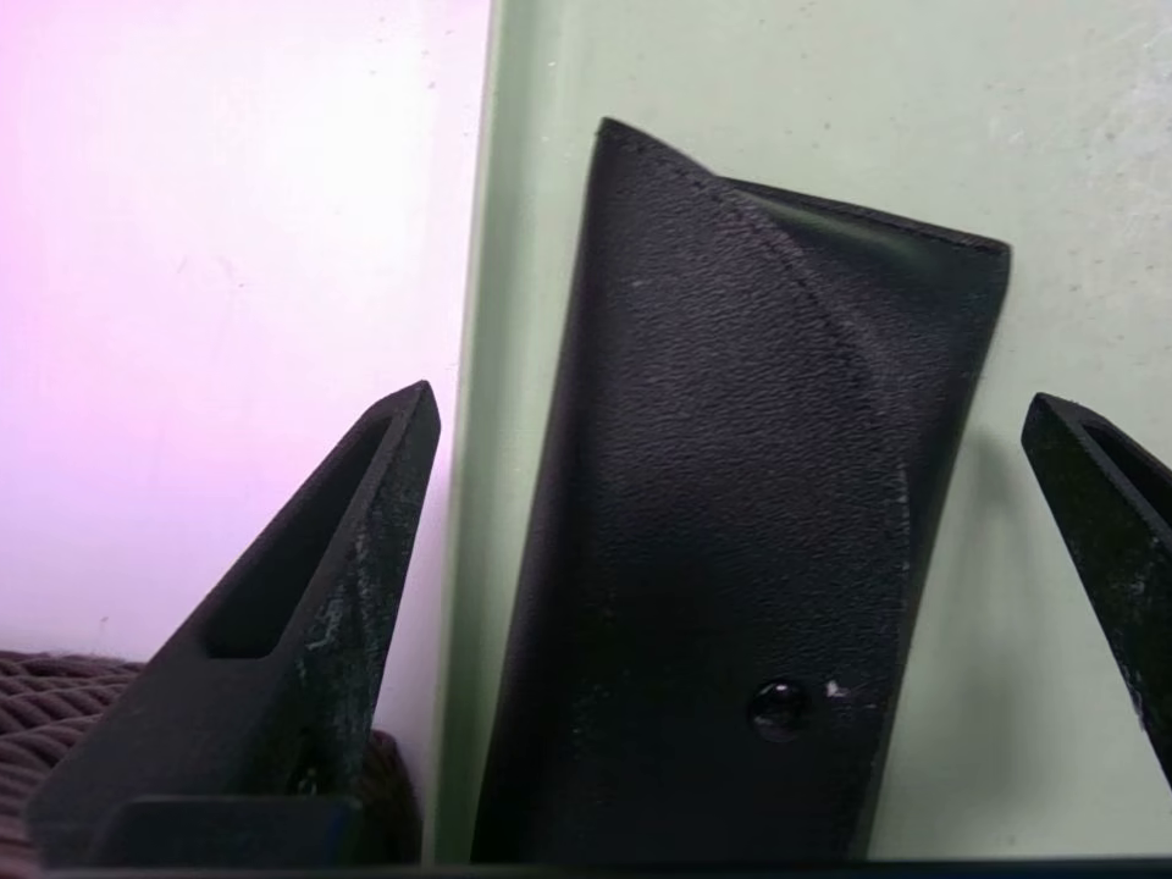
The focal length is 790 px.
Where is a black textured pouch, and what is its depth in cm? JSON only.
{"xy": [780, 315], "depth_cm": 11.8}
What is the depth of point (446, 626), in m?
0.17
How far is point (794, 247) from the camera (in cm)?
11.9
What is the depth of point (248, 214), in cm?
19.6
